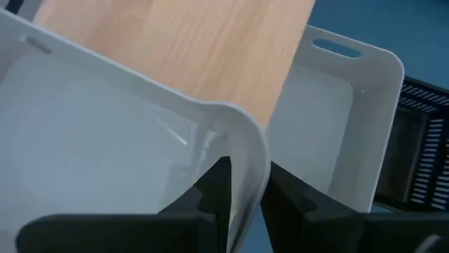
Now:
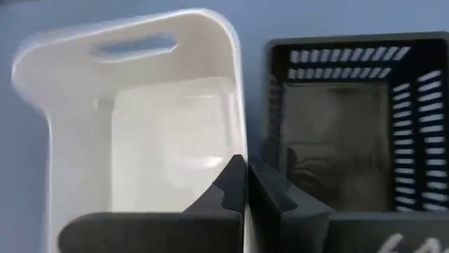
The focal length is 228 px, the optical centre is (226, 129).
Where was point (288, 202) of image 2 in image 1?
on the gripper
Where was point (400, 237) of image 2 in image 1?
on the gripper
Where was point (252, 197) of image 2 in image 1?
on the gripper
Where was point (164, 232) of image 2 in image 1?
on the gripper
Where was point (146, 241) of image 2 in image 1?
on the gripper
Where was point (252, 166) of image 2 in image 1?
on the gripper
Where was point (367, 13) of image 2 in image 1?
out of view
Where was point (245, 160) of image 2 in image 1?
on the gripper
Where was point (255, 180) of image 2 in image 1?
on the gripper
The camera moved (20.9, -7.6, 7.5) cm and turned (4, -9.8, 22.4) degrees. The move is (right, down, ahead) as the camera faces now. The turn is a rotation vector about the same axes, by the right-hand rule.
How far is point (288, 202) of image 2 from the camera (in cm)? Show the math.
Same point in image 1: it moves with the camera, so can't triangulate
Depth by eye ≈ 6.3 cm
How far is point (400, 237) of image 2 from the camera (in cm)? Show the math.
Same point in image 1: it moves with the camera, so can't triangulate
Depth by eye ≈ 3.5 cm
